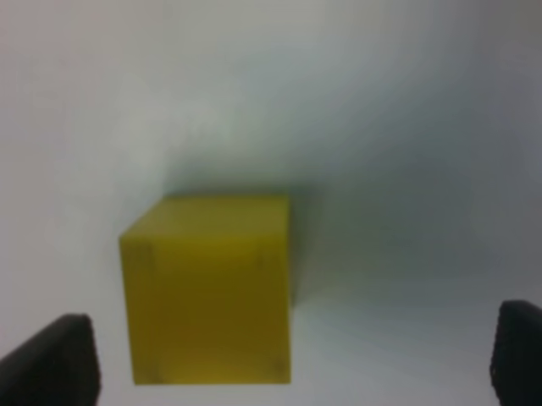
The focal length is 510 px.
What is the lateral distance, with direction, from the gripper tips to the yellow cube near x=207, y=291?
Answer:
1.9 cm left
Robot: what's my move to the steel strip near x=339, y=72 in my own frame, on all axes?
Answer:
I don't see the steel strip anywhere in the frame.
